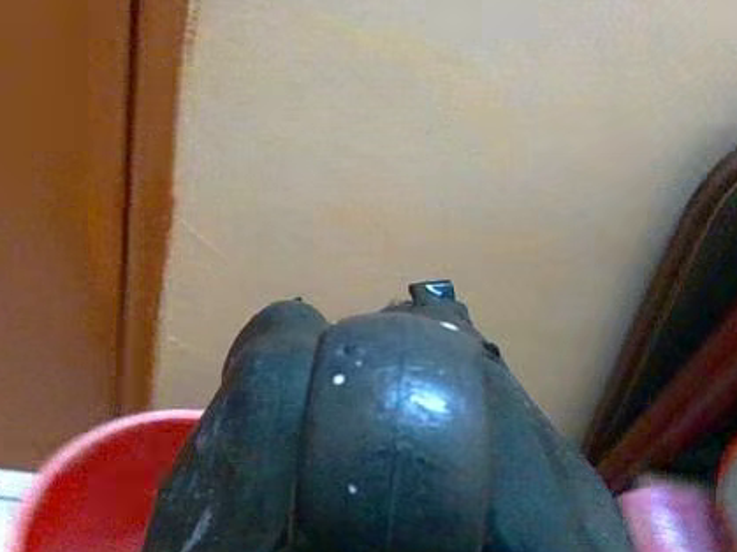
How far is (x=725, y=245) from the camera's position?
0.581m

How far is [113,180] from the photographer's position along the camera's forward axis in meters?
0.585

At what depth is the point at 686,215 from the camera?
0.589 metres

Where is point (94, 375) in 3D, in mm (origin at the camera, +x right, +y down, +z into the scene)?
(-285, 103, 731)

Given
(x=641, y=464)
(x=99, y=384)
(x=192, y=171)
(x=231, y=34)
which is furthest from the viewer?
(x=99, y=384)

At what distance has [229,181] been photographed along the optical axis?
23.09 inches

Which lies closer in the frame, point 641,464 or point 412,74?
point 412,74

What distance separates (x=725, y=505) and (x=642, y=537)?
68mm

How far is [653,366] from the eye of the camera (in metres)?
0.669

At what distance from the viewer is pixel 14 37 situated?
0.503m

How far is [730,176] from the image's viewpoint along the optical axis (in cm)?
55.6

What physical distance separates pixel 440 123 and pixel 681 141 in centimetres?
19.0

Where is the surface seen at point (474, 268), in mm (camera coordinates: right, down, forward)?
(93, -7, 650)

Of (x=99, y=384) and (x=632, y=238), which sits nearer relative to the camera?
(x=632, y=238)

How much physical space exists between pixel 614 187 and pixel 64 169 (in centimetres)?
45.1

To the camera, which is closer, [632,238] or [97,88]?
[97,88]

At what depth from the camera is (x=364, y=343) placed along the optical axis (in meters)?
0.064

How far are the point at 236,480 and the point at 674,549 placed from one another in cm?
62.1

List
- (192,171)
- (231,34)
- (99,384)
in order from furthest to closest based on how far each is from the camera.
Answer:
1. (99,384)
2. (192,171)
3. (231,34)

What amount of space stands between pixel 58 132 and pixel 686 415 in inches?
22.06

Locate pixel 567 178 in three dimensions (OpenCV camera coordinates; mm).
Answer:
(160, -79, 597)

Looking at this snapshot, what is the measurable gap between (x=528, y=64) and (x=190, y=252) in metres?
0.319

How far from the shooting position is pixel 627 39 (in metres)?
0.527
